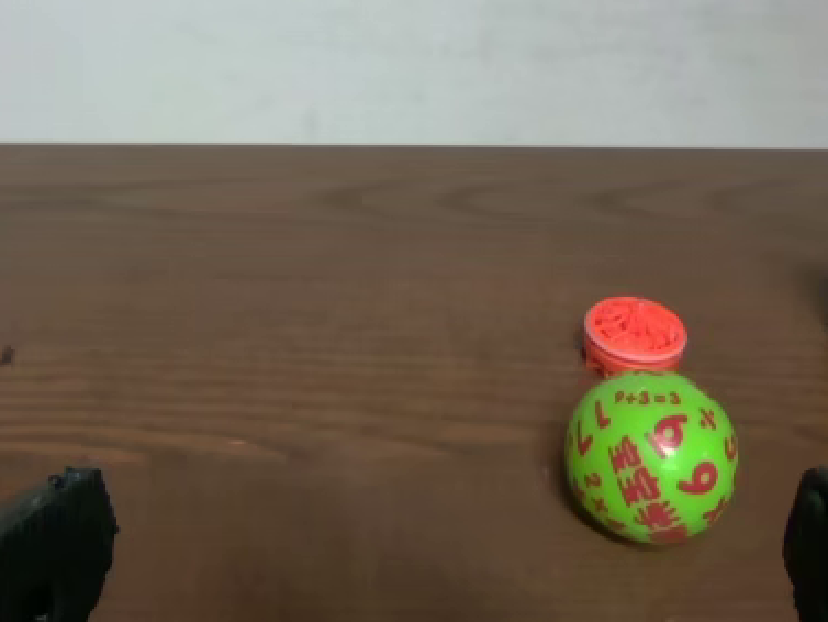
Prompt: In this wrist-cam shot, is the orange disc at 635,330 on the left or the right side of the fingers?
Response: Right.

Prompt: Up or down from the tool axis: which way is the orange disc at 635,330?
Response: Down.

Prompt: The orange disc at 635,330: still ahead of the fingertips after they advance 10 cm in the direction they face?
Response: Yes.

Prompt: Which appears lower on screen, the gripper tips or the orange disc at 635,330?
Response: The gripper tips.

